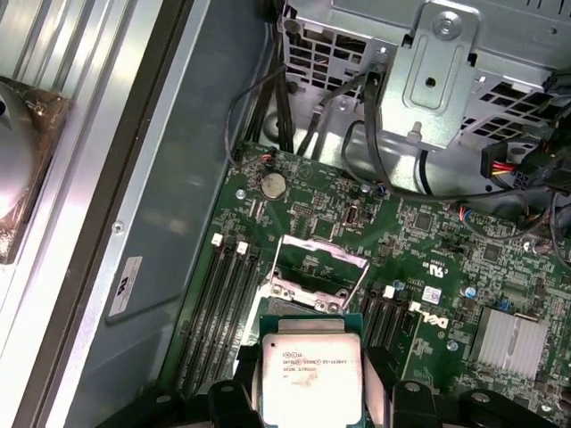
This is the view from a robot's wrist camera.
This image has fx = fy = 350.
1. The cpu cover at (323, 264) closer than the metal drive cage at (428, 71)?
A) No
B) Yes
A
2. Of the point at (445, 48) and the finned heat sink at (510, 342), which one is farther from the camera?
A) the finned heat sink at (510, 342)
B) the point at (445, 48)
A
3. Estimate the true distance between the metal drive cage at (428, 71) and the finned heat sink at (510, 342).
A) 14.2cm
B) 20.6cm
C) 9.8cm
B
4. Of the point at (68, 19) and the point at (191, 90), which lies nearer to the camera?
A) the point at (191, 90)
B) the point at (68, 19)
A
5. What is the distance between the point at (401, 270) and the cpu cover at (323, 264), measured point to point?
A) 2.9cm
B) 6.2cm
B
6. How far does the camera sit from the point at (478, 58)?
A) 14.2cm
B) 20.7cm
B
7. In this picture, how far from the camera is the point at (318, 106)?
A) 13.8cm
B) 6.3cm
C) 30.2cm
C
8. Does the point at (401, 270) fall at a range of less than 49cm from the camera?
A) Yes
B) No
A
